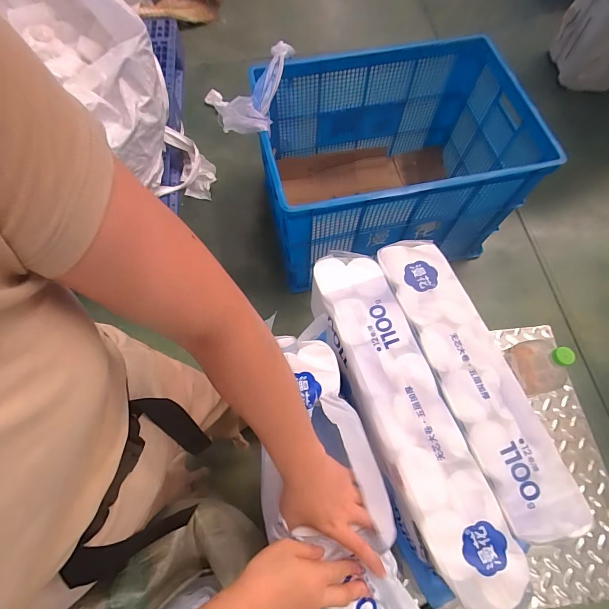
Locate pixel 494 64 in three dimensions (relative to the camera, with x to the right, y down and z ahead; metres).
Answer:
(0.611, -0.771, 1.160)

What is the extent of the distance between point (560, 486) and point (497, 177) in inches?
31.53

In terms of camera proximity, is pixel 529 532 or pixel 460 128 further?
pixel 460 128

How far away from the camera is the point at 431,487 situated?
1.500ft

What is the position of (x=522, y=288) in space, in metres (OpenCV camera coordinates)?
(0.816, -0.058, 1.352)

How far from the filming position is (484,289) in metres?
1.396

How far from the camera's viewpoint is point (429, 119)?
1.535m

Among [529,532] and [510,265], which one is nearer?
[529,532]

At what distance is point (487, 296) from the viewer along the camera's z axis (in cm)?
139.1

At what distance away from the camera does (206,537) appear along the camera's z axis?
1.768ft

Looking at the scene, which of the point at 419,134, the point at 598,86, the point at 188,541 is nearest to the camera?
the point at 188,541

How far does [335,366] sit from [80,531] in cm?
33.6

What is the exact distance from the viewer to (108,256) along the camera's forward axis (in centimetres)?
20.3

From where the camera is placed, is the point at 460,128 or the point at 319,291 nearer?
the point at 319,291

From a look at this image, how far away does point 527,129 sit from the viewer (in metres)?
1.148

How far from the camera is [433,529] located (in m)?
0.440

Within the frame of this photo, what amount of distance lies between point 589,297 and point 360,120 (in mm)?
1128

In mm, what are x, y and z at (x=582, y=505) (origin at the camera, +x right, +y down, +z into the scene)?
(349, 251, 452)

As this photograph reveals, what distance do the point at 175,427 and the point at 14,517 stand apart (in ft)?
0.791

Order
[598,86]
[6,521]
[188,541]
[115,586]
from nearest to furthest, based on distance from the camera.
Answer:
1. [6,521]
2. [115,586]
3. [188,541]
4. [598,86]

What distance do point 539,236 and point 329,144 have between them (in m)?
0.934

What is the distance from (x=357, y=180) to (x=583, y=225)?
3.227 ft

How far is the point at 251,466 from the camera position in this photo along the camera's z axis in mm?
1033
